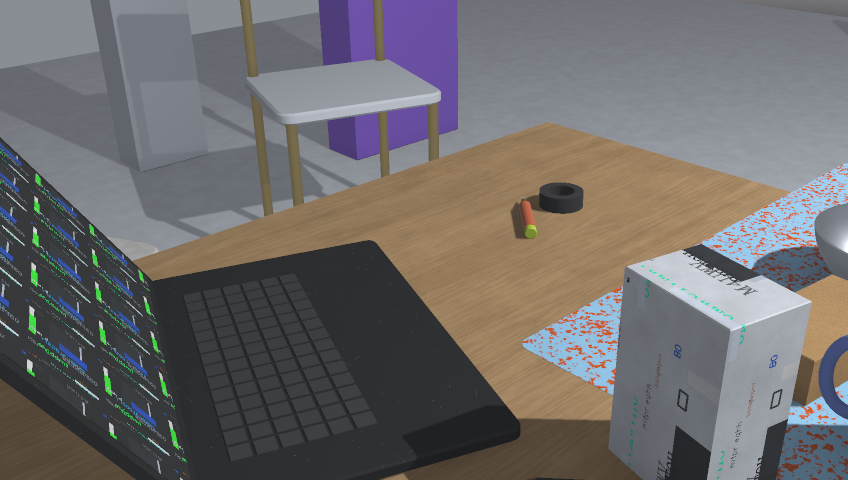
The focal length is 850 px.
Query: What distance is there between the surface at column 274, row 283 and the surface at column 136, row 257?
Result: ~61.5 cm
Query: From the camera, how far is the marker seen at column 527, row 219?
Result: ~97.0 cm
Query: Estimate the real-world distance between the laptop seen at column 231, row 355 and the box seen at column 704, row 368.
Result: ~40.0 cm
Query: Tell me how far into the scene the laptop seen at column 231, row 355 sits, measured from the camera.
Result: ~73.3 cm
Query: Looking at this photo, would you say the box seen at column 704, row 368 is nearer to the camera than the surface at column 495, row 237?
Result: yes
